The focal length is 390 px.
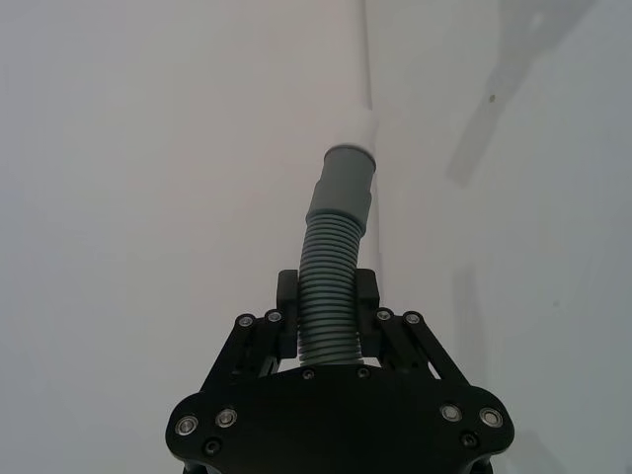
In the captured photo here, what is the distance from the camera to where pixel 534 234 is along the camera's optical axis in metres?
0.232

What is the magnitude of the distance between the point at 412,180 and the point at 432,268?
82 mm

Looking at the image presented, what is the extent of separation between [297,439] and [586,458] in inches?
7.13

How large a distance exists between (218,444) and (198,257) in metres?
0.295

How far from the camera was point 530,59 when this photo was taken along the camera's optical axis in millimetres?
258

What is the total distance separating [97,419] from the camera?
32.6 cm

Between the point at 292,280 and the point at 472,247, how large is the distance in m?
0.164

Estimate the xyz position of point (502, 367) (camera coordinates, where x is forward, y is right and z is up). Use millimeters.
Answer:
(233, 113, -78)

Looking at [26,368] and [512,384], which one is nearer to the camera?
[512,384]

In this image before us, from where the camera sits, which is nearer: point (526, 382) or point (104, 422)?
point (526, 382)

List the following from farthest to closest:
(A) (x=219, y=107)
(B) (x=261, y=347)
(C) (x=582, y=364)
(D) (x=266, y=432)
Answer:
1. (A) (x=219, y=107)
2. (C) (x=582, y=364)
3. (B) (x=261, y=347)
4. (D) (x=266, y=432)

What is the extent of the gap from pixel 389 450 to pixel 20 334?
36.0 centimetres

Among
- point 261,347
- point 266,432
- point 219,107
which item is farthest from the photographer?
point 219,107

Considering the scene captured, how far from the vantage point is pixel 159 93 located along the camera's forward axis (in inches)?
15.37

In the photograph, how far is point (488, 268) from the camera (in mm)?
254

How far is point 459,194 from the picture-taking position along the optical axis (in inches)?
11.29

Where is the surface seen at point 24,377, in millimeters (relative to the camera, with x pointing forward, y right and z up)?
(322, -244, -117)

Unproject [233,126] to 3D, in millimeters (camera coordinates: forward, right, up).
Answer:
(416, -87, 120)

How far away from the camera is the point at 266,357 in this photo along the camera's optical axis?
0.416 feet

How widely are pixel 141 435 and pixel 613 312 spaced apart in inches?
13.86

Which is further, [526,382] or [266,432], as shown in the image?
[526,382]

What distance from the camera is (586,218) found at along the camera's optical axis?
8.23 inches

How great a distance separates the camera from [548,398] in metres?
0.208
